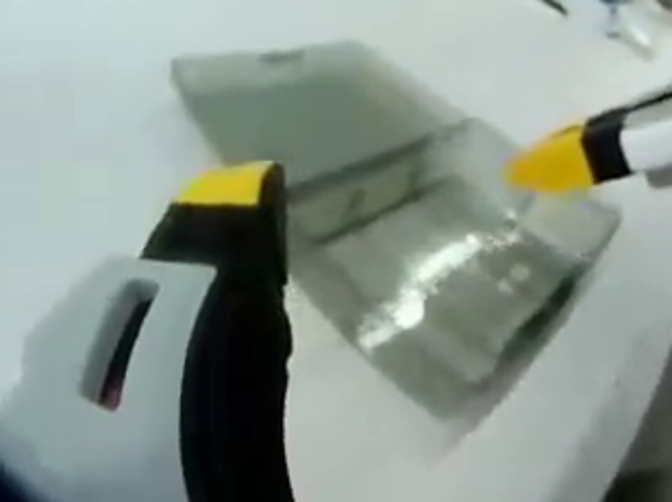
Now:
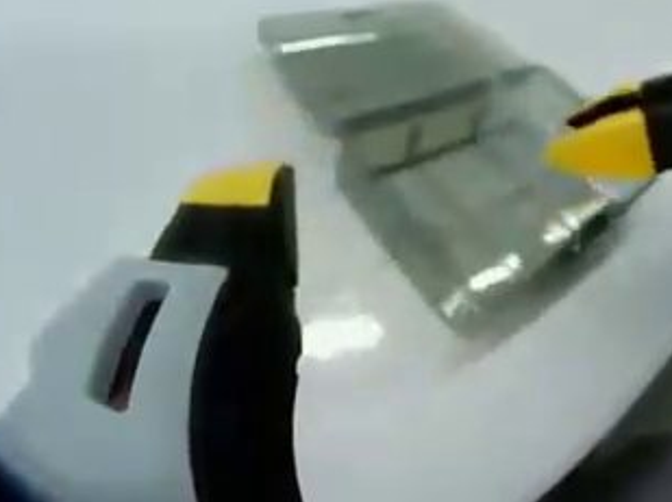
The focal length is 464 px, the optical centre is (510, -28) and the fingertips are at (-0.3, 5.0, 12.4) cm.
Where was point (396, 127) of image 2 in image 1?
[335, 190]
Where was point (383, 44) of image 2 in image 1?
[309, 94]
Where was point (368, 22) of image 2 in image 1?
[290, 68]
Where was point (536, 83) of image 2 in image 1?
[472, 137]
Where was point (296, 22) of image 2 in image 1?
[213, 65]
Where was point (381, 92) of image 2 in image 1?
[312, 149]
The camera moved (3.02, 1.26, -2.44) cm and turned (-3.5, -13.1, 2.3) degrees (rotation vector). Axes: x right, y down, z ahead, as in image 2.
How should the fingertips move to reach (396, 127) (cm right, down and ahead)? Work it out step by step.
Match in image 1: (335, 190)
Lens distortion: too large to triangulate
Depth by eye ≈ 24.5 cm
Right of the camera ≈ -6.4 cm
Down from the camera ≈ 8.7 cm
Offset = (right, down, depth) - fingertips = (-6.4, 8.7, 24.5) - (-0.3, 5.0, 12.4) = (-6.1, 3.7, 12.1) cm
Between the fingers? no
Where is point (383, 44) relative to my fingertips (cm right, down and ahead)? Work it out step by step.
Match in image 1: (309, 94)
Lens distortion: too large to triangulate
Depth by eye ≈ 32.7 cm
Right of the camera ≈ -9.3 cm
Down from the camera ≈ 5.3 cm
Offset = (right, down, depth) - fingertips = (-9.3, 5.3, 32.7) - (-0.3, 5.0, 12.4) = (-9.0, 0.3, 20.3) cm
Between the fingers? no
